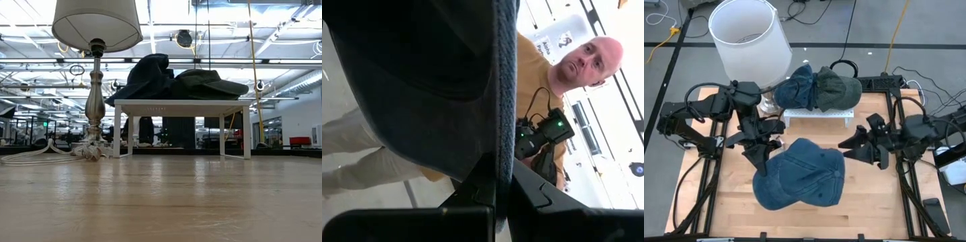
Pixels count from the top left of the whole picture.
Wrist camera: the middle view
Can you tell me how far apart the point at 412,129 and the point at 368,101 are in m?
0.040

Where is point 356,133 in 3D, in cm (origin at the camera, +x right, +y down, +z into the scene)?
(-54.0, 5.3, 90.5)

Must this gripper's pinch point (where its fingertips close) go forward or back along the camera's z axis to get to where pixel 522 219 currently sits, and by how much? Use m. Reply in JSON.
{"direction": "back", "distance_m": 0.040}

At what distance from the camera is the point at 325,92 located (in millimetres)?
1668

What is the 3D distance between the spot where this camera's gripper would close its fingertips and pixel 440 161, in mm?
54

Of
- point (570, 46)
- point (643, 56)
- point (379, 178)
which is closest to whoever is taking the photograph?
point (379, 178)

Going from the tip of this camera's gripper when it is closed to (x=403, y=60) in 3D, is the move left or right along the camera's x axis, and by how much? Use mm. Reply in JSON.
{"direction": "left", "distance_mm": 62}

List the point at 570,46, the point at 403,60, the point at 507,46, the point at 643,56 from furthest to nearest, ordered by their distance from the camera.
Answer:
the point at 570,46 → the point at 643,56 → the point at 403,60 → the point at 507,46

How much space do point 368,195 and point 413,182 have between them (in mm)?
641

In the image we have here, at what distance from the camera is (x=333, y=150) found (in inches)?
38.30

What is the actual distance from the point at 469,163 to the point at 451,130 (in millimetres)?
25

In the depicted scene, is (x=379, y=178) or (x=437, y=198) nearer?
(x=379, y=178)

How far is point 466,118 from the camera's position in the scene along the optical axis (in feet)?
0.427

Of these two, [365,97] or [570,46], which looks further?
[570,46]

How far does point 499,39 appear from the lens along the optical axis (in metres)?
0.067

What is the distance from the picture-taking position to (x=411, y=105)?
152 mm

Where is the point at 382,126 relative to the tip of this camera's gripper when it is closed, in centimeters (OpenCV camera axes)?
(-8.1, -1.6, 4.7)

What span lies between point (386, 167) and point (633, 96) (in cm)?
246.7

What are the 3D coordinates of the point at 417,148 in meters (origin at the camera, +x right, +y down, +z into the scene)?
(-0.047, 0.020, 0.154)

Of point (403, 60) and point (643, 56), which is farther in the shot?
point (643, 56)

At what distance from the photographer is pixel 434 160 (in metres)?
0.151

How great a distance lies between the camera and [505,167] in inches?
3.25

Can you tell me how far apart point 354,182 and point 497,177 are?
3.996 feet

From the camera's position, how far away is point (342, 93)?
6.058 ft

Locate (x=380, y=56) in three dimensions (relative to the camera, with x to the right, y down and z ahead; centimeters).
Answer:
(-7.3, -4.6, 15.1)

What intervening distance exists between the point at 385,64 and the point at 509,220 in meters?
0.131

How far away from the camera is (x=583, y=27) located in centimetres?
246.2
